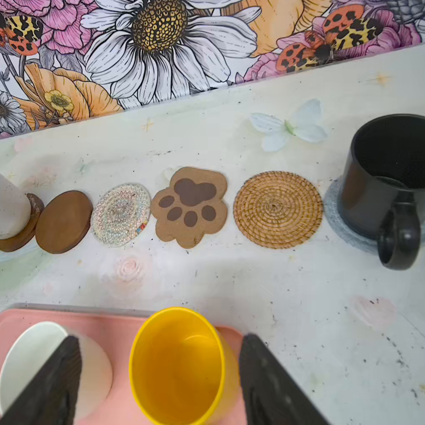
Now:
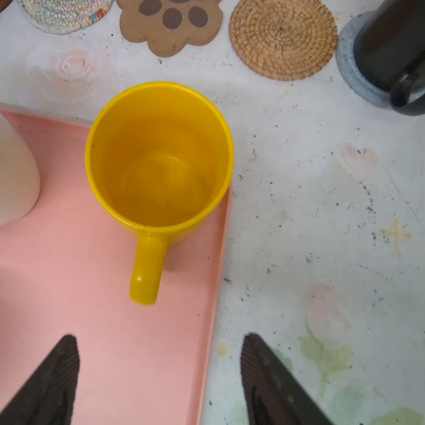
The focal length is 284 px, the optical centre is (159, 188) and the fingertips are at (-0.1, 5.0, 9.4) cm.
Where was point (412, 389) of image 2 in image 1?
out of view
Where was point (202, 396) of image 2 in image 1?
out of view
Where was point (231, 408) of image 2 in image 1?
out of view
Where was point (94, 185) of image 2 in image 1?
[136, 396]
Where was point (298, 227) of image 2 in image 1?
[331, 390]
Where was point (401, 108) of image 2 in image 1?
[387, 264]
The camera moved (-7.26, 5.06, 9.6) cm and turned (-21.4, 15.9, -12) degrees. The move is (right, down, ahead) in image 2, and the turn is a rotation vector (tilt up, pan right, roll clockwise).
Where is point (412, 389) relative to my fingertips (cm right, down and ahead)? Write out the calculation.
Same point in image 1: out of view, so can't triangulate
Depth ≈ 21.3 cm
Right of the camera ≈ 19.1 cm
Down from the camera ≈ 14.1 cm
From the fingertips = (right, down, depth) - fingertips = (19.1, 14.1, 21.3) - (-0.1, 5.0, 9.4) = (19.2, 9.1, 11.9) cm
Would closing now pinch that exact spot? no
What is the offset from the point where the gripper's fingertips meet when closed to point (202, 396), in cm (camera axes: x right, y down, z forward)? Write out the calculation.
Same point in image 1: out of view, so can't triangulate
Depth ≈ 20.3 cm
Right of the camera ≈ 3.1 cm
Down from the camera ≈ 13.9 cm
From the fingertips = (right, down, depth) - fingertips = (3.1, 13.9, 20.3) - (-0.1, 5.0, 9.4) = (3.2, 8.9, 10.9) cm
Would closing now pinch that exact spot? no
